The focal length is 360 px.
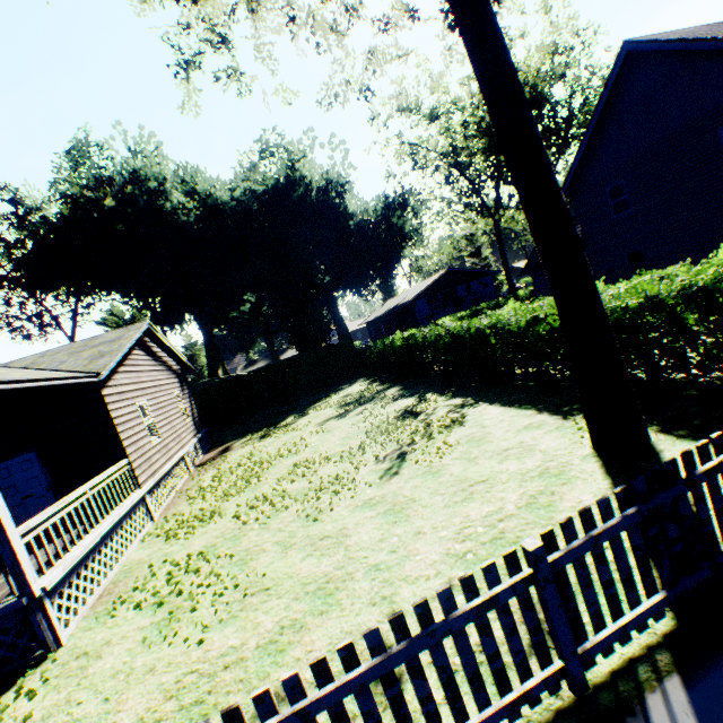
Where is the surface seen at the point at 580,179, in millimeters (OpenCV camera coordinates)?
(12226, -10204, 20219)

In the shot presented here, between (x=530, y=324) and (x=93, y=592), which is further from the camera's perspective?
(x=530, y=324)

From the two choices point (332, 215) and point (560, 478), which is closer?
point (560, 478)

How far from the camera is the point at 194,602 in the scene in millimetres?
5914

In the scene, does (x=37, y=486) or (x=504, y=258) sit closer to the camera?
(x=37, y=486)

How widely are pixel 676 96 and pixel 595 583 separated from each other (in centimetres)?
2060

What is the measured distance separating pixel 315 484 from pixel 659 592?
23.8 ft

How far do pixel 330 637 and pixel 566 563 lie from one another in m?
2.94

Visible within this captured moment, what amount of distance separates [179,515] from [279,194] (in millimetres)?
34260

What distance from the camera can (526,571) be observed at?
9.09 ft

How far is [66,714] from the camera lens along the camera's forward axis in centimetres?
450

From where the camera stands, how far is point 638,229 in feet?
60.0

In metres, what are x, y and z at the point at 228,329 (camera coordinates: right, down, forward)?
(-27.36, -6.64, 74.50)

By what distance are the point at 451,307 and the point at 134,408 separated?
33657 millimetres

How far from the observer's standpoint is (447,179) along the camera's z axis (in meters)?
36.2

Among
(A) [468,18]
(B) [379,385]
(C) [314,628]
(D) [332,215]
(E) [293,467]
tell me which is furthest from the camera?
(D) [332,215]

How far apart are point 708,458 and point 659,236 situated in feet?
64.0

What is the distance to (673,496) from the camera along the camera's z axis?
122 inches

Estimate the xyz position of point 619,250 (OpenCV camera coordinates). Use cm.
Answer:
(1396, -602, 1955)

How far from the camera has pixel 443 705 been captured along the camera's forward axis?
310 cm

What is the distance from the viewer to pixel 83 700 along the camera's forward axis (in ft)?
15.2

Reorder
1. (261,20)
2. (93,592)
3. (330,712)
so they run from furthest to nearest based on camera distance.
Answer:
1. (261,20)
2. (93,592)
3. (330,712)

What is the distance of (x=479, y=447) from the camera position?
26.1ft
